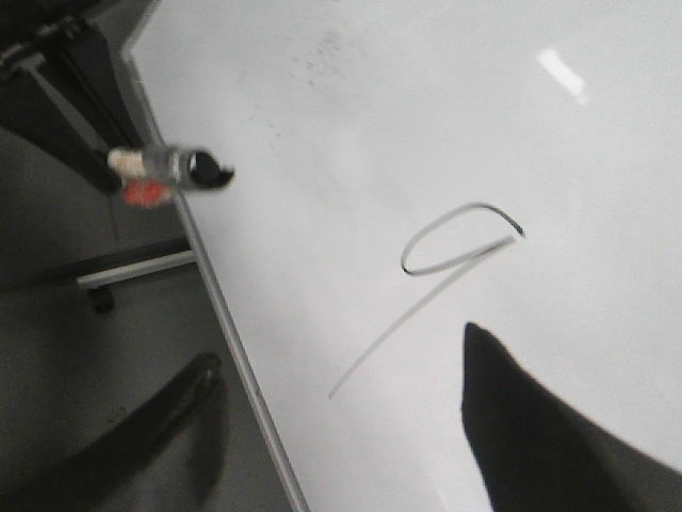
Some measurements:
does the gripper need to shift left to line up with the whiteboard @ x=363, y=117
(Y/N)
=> N
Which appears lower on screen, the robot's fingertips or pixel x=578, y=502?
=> pixel x=578, y=502
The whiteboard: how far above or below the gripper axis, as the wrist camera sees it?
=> 1.2 cm up
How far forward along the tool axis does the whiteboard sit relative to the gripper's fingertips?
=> 38.0 cm
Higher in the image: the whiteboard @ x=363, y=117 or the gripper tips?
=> the whiteboard @ x=363, y=117
